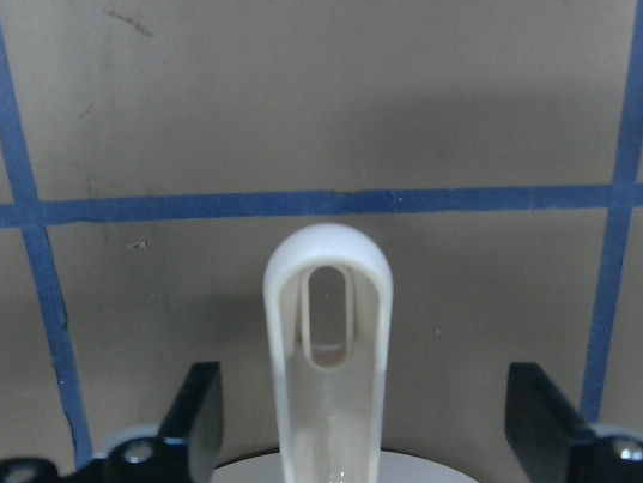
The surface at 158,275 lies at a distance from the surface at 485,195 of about 14 cm.
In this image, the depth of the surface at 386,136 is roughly 21 cm.
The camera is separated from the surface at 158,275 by 23 cm.
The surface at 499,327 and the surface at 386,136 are 9 cm apart.
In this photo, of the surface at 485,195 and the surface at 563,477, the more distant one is the surface at 485,195.
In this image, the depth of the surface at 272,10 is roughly 20 cm.
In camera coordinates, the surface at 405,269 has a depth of 23 cm.
